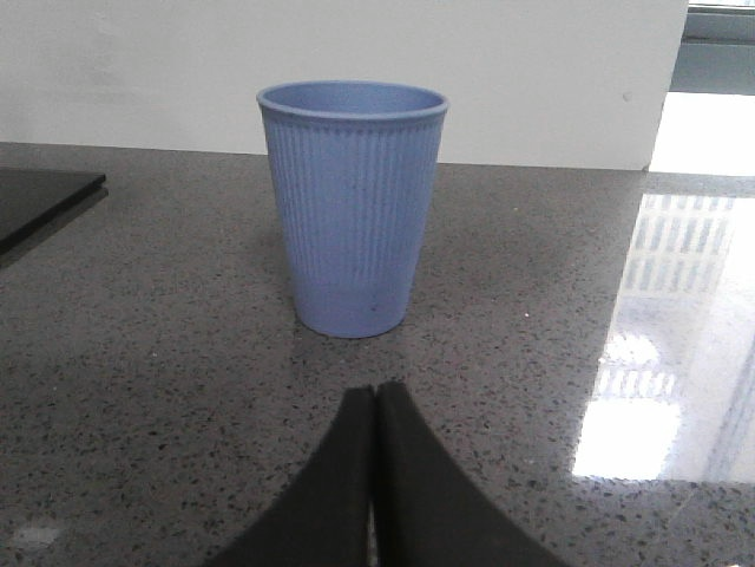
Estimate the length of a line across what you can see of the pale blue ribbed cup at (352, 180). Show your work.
Actual span ≈ 12.2 cm
Edges: (352, 82), (352, 337)
Apparent span = 337 − 82 = 255 px
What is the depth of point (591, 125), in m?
0.536
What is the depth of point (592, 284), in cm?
34.0
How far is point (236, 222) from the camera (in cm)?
40.2
